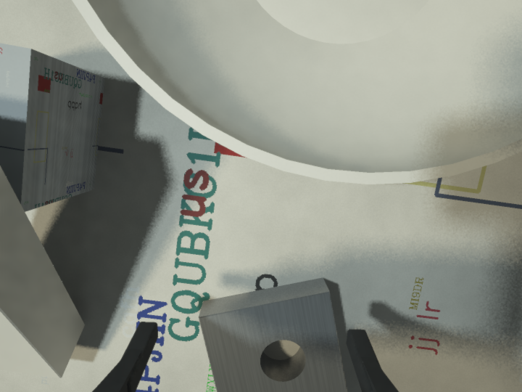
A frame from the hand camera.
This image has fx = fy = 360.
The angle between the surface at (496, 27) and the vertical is 52 degrees.
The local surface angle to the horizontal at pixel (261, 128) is 56 degrees.
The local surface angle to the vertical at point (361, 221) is 90 degrees.
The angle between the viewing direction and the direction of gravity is 9 degrees.
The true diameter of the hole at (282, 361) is 26 millimetres.
